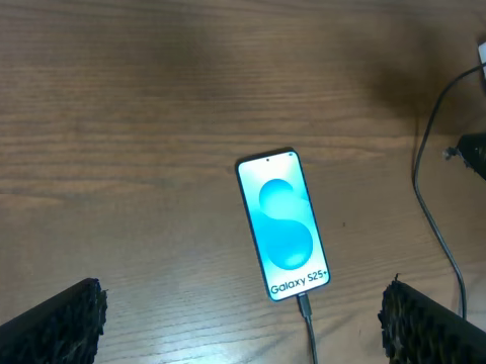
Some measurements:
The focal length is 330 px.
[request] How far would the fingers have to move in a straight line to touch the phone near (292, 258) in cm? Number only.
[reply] 27.9
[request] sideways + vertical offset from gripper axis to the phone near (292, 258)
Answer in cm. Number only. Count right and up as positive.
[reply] (5.1, -16.4)
